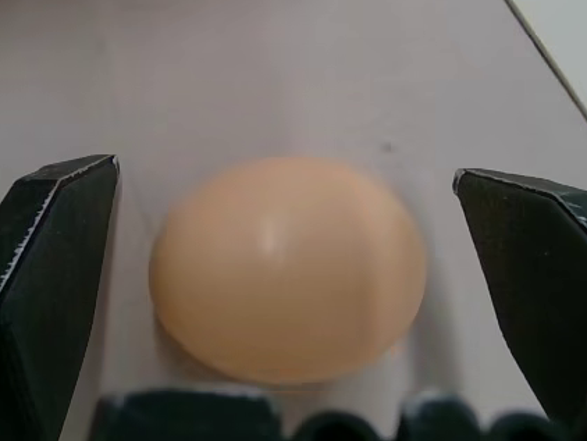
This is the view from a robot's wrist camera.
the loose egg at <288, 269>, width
That'd be about 0.05 m.
